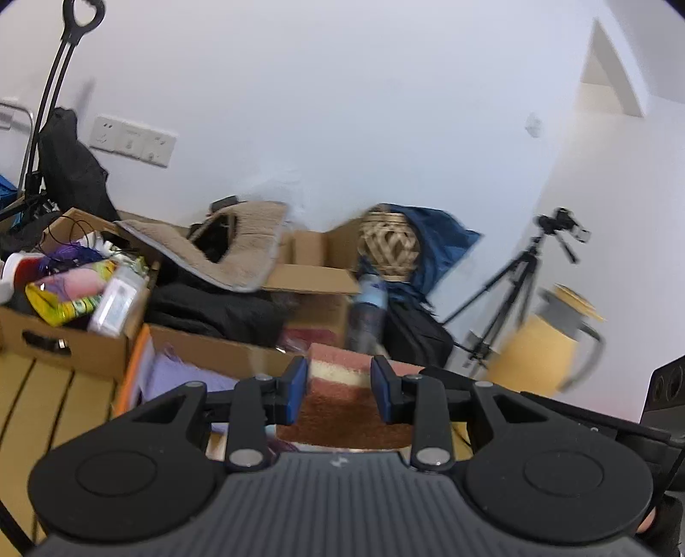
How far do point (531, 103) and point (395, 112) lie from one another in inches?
26.14

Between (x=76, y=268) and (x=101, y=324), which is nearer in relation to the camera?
(x=101, y=324)

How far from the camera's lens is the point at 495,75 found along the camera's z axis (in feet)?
2.891

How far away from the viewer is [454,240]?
0.895 m

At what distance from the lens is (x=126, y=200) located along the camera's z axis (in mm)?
702

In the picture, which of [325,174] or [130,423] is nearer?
[130,423]

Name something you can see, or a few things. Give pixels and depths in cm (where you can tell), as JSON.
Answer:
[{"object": "lilac cloth", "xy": [180, 377]}, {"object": "bottle", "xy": [370, 309], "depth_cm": 63.5}, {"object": "tripod", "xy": [514, 296], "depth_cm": 97.2}, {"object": "beige fleece mat", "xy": [231, 253], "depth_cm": 53.7}]

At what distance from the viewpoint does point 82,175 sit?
465mm

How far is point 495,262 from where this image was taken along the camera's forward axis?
49.86 inches

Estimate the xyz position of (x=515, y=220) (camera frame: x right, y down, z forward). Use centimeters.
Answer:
(75.0, -28.3, 121.1)

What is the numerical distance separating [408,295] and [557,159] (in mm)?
1049

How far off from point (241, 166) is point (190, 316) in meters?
0.529

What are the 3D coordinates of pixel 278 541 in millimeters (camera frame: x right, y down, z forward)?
(-10, 39, 37)

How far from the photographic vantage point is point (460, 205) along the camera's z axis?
1.076 m

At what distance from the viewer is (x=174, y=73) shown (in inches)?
23.67

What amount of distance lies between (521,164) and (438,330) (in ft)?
2.719

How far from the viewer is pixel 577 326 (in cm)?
41.0

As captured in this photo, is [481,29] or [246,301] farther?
[481,29]
